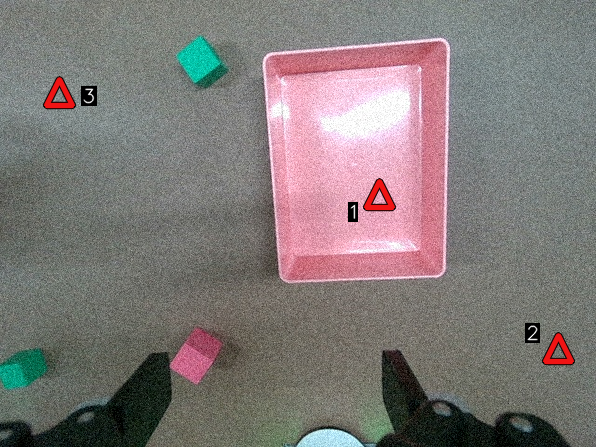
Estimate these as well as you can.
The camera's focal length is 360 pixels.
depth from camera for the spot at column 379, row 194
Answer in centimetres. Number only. 60.2
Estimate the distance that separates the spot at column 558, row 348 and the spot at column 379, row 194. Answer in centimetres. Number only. 42.5
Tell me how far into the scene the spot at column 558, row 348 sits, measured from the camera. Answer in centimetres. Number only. 63.3
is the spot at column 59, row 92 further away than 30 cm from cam yep
